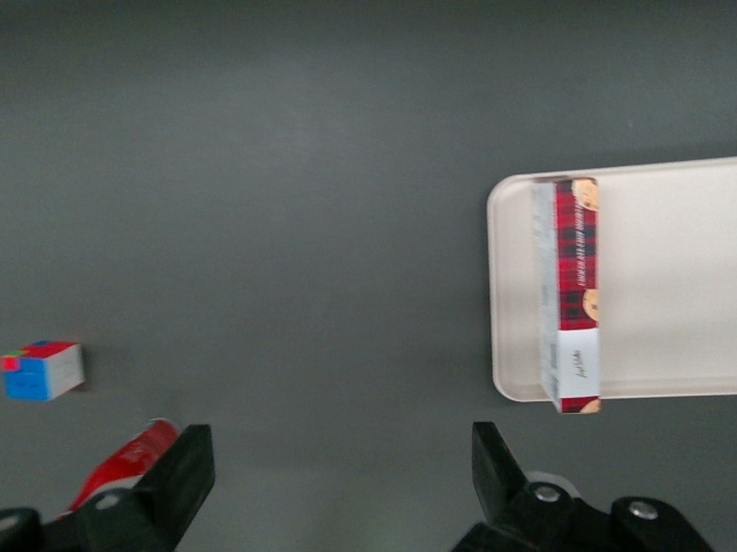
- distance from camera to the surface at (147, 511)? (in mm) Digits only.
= 109
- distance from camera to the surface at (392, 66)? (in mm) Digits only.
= 480
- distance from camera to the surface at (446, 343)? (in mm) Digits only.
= 535
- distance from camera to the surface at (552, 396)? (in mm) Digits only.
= 479
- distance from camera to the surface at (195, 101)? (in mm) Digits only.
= 508
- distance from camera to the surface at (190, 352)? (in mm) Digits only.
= 572
